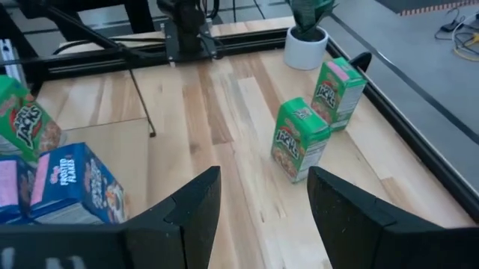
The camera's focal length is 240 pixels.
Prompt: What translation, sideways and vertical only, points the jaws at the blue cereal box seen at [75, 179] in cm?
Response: Left: 13.0 cm; down: 3.4 cm

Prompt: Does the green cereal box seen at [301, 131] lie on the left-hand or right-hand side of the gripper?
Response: Right

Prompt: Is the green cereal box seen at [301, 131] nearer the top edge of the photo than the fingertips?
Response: Yes

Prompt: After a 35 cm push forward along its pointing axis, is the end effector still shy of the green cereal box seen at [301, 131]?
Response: No

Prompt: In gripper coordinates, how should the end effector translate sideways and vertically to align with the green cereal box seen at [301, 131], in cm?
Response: Right: 6.9 cm; down: 5.3 cm

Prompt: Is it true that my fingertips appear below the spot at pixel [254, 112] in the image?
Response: Yes

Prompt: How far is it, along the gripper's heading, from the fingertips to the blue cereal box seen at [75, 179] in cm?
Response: ~5.5 cm

